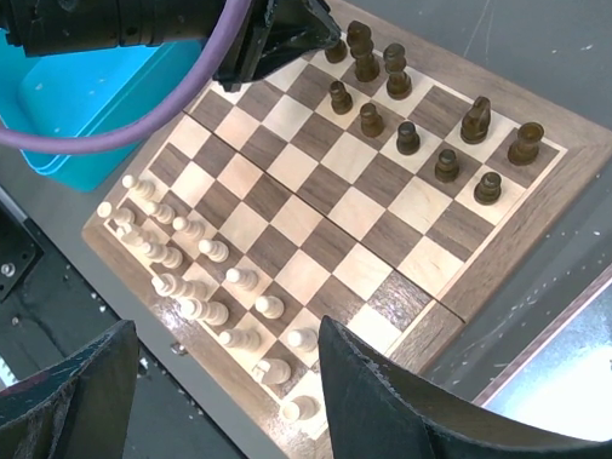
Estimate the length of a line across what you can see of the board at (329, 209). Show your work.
Physical span ≈ 28.7 cm
Opposite edges: (193, 358), (465, 62)
Span in pixels = sqrt((465 - 193)^2 + (358 - 62)^2) = 402 px
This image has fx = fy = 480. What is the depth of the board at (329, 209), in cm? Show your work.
Depth = focal length * physical span / span in pixels = 480 * 28.7 / 402 = 34.3 cm
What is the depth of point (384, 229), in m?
0.322
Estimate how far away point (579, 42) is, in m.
0.321
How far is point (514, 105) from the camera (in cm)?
30.5
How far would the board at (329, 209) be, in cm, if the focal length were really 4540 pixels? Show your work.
Depth = focal length * physical span / span in pixels = 4540 * 28.7 / 402 = 324.1 cm
